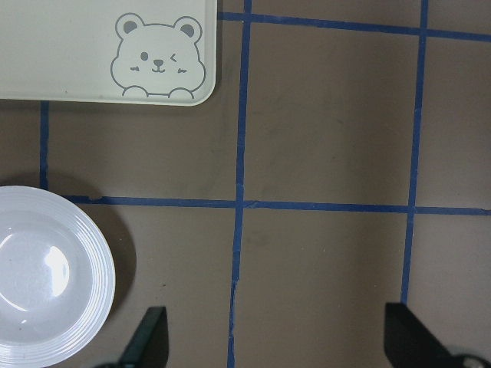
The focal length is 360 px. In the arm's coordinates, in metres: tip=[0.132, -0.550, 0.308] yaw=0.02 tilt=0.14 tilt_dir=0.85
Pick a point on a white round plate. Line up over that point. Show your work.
White round plate: pixel (57, 266)
Going straight down, the gripper lands at: (234, 226)
Offset right in the picture ≈ -0.223 m
Offset up in the picture ≈ -0.043 m
Picture right, in the arm's axes = (cos(yaw), sin(yaw)) = (cos(0.02), sin(0.02)) = (1.000, 0.020)
Picture up, in the arm's axes = (-sin(yaw), cos(yaw)) = (-0.020, 1.000)
Move = offset right · picture right + offset up · picture up = -0.223 · (1.000, 0.020) + (-0.043) · (-0.020, 1.000) = (-0.222, -0.047) m
Target = tip + move = (0.132, -0.550) + (-0.222, -0.047) = (-0.090, -0.597) m
Distance to move = √((-0.222)² + (-0.047)²) = 0.227 m
Already lined up (within 0.02 m)? 0.227 ≥ 0.02, so no
